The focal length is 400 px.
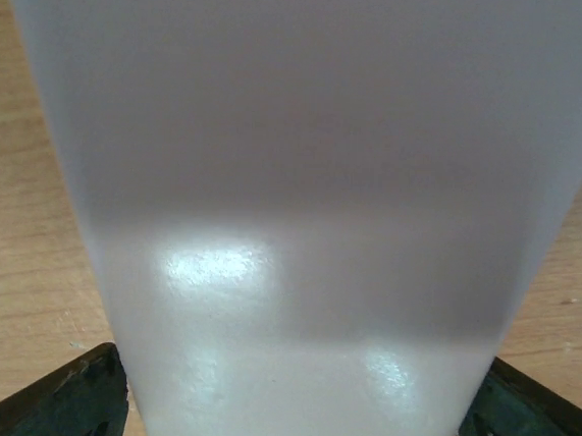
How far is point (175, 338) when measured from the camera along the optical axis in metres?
0.072

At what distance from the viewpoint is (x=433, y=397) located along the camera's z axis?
79mm

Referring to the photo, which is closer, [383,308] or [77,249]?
[383,308]

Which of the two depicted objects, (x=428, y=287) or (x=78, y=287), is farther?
(x=78, y=287)

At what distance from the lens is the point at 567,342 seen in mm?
114

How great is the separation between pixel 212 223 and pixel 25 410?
0.043 meters

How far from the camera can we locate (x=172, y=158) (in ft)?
0.198

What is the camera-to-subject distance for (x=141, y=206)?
0.206ft

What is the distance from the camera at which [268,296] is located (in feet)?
0.226

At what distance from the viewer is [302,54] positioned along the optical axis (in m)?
0.057

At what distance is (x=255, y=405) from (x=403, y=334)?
3.3cm

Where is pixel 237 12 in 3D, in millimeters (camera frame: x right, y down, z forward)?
(-7, -28, 55)

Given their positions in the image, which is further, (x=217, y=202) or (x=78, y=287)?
(x=78, y=287)

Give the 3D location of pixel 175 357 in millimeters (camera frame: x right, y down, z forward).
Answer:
(-22, 26, 74)

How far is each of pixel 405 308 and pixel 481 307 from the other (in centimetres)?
1.4

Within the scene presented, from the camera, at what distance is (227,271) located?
6.7 cm

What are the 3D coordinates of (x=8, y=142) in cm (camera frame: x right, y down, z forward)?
(-5.8, -1.6, 8.1)

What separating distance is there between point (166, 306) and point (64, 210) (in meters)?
0.040

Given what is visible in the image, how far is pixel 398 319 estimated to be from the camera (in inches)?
2.81

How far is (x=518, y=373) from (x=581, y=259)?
38 mm

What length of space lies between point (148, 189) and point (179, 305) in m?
0.021
